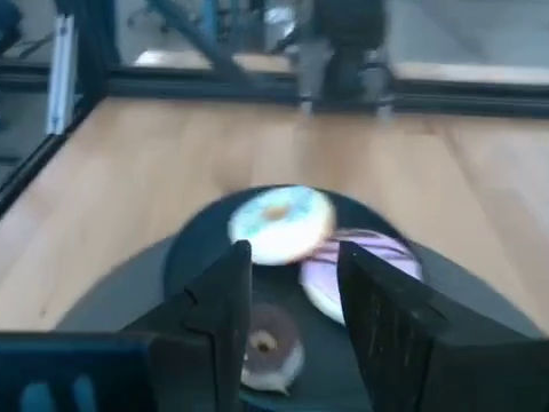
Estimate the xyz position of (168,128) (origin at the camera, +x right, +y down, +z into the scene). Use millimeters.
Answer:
(-139, -101, 482)

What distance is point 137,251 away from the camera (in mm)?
319

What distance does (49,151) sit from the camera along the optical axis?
0.430 metres

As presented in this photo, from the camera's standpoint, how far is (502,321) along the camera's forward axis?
0.937 ft

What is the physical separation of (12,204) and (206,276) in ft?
1.220

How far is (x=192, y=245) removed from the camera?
30.1cm

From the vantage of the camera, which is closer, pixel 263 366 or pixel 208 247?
pixel 263 366

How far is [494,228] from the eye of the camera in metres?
0.367

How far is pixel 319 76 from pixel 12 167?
0.400 meters

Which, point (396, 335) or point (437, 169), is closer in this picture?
point (396, 335)

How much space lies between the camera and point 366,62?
19.82 inches

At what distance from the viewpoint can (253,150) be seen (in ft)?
1.477

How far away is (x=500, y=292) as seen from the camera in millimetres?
307

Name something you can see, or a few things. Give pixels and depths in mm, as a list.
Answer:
- brown donut (269, 342): 234 mm
- cream donut (280, 223): 276 mm
- pink-purple striped donut (324, 278): 262 mm

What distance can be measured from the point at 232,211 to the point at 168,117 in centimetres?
25.0

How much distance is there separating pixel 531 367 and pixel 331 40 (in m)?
0.504

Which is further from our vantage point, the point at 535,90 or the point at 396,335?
the point at 535,90

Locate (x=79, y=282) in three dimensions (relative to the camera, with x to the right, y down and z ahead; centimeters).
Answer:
(-15.6, 6.1, 29.0)
